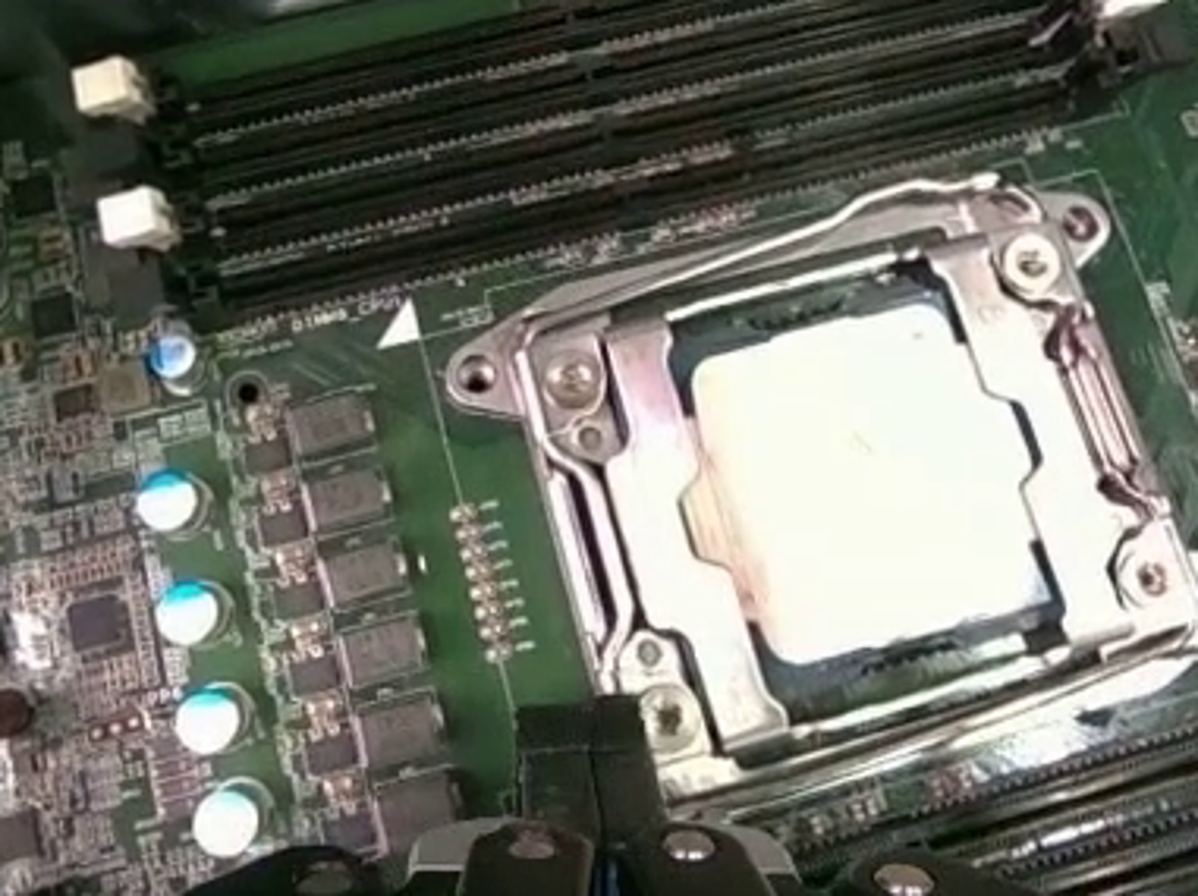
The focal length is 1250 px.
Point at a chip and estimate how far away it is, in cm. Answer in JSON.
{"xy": [334, 425], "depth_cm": 17.0}
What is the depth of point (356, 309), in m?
0.183
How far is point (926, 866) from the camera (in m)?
0.105
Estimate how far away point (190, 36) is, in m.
0.195
